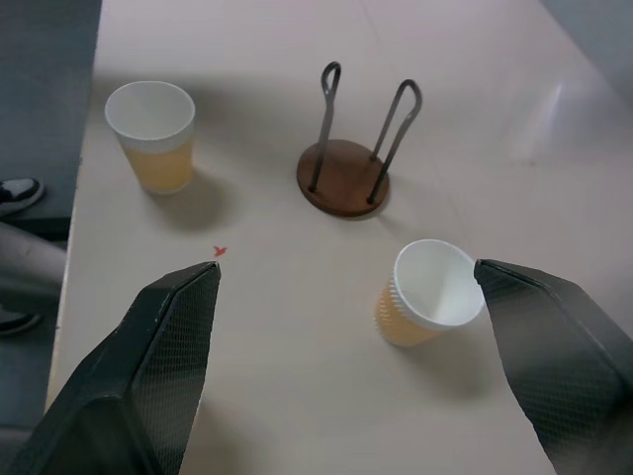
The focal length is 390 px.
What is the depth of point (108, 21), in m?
0.497
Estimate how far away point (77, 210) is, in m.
0.357
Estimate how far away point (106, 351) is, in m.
0.063
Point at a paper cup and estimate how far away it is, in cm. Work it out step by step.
Location: (150, 114)
Opposite edges: (149, 81), (149, 191)
Apparent span = 191 - 81 = 110 px
True span ≈ 9.8 cm
Depth = focal length * true span / apparent span = 390 * 9.8 / 110 = 34.7 cm
